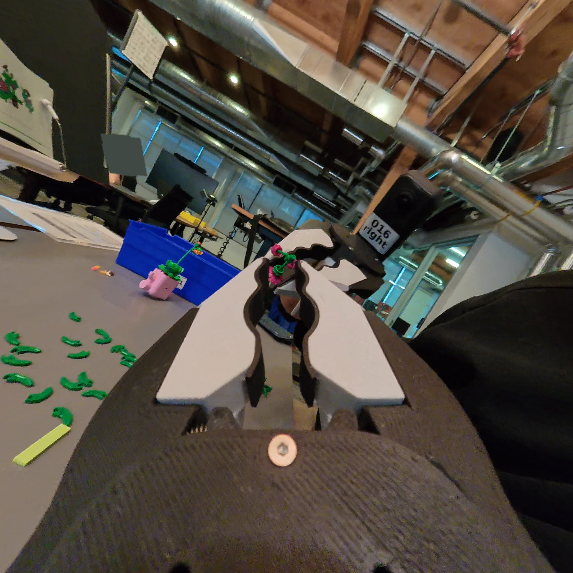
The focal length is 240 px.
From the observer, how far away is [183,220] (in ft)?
12.462

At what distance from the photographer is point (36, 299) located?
289mm

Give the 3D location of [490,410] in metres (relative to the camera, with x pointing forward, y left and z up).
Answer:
(0.207, -0.175, -0.107)

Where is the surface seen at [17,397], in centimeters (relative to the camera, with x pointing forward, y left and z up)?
(17.9, 20.0, -8.3)

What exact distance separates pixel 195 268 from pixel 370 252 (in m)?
0.418

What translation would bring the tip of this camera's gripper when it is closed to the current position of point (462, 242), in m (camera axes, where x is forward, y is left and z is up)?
(3.124, -2.394, 0.586)

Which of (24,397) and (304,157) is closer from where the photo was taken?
(24,397)

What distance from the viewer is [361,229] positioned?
0.892ft

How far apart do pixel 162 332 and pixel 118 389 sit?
1.135ft

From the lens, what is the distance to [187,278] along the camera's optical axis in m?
0.557

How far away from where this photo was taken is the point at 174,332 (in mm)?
84

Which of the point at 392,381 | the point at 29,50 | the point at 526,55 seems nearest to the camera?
the point at 392,381

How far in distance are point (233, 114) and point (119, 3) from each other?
215.3 cm

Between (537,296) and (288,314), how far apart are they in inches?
10.70

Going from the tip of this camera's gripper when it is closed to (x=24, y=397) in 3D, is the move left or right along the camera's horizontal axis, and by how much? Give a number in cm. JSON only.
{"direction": "left", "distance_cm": 19.8}

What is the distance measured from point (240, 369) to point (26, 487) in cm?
17.7

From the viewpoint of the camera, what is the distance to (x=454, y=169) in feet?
7.410

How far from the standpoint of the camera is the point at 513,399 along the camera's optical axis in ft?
0.661

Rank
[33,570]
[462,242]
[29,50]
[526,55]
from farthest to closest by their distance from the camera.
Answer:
[462,242] → [526,55] → [29,50] → [33,570]

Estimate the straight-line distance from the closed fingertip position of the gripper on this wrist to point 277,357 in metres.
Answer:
0.439

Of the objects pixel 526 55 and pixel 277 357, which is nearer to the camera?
pixel 277 357

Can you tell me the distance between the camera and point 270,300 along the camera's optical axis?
1690mm

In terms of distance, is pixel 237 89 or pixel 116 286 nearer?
pixel 116 286

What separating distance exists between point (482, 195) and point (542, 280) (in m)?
2.931

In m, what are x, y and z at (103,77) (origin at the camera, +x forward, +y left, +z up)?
(0.472, 0.359, 0.410)

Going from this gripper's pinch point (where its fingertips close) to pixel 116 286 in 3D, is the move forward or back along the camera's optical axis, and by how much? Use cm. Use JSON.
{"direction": "forward", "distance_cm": 28.7}

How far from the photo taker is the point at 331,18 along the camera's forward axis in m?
2.611
